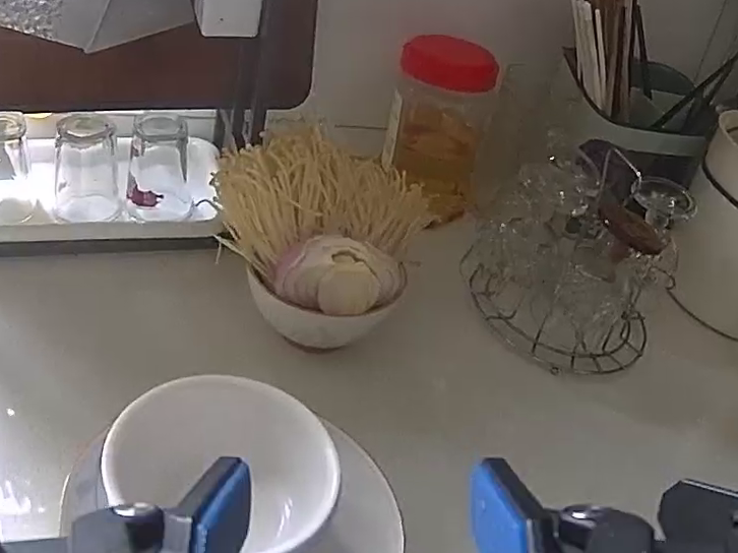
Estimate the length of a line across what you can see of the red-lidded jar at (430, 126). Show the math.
Real size ≈ 9.1 cm
Edge pixels: (390, 119), (483, 136)
Apparent size = √((483 − 390)² + (136 − 119)²) = 95 px
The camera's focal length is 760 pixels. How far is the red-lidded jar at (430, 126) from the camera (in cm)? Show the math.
Depth = focal length × real size / apparent size = 760 × 9.1 / 95 = 72.8 cm
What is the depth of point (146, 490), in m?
0.386
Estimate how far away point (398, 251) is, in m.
0.575
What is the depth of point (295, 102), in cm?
67.0
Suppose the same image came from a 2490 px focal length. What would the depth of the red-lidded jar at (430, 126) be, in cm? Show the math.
Depth = focal length × real size / apparent size = 2490 × 9.1 / 95 = 238.5 cm
